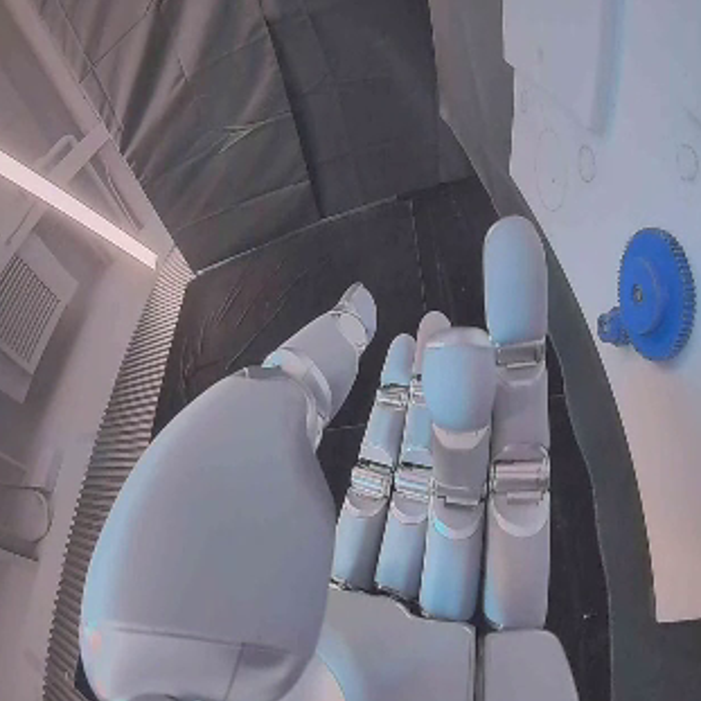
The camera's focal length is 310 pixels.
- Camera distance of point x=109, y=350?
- 1525 mm
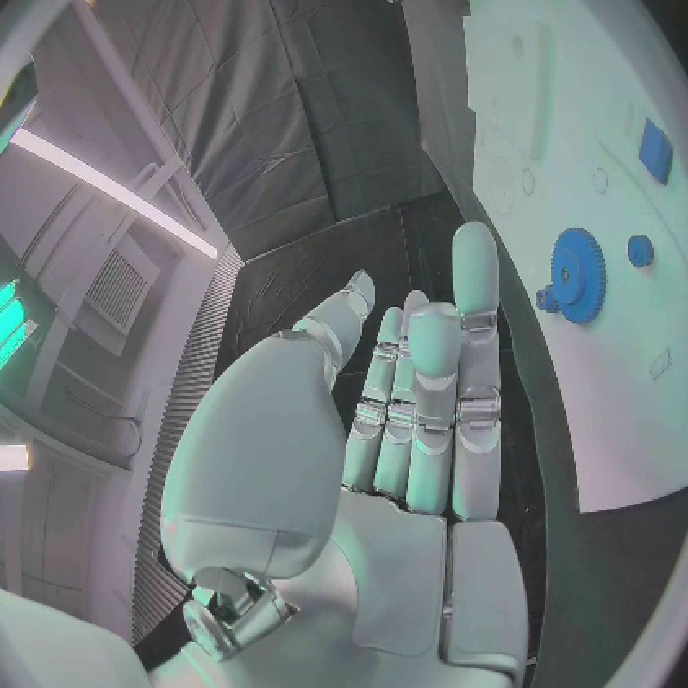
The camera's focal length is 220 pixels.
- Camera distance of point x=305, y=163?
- 1037 mm
